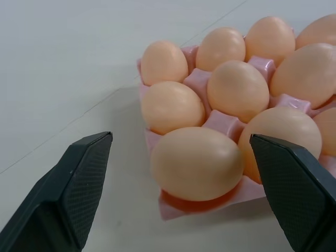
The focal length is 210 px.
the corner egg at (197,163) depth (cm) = 9.4
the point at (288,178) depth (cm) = 7.0
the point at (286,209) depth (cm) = 7.2
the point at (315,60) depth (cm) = 12.4
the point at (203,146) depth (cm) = 9.7
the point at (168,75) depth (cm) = 15.4
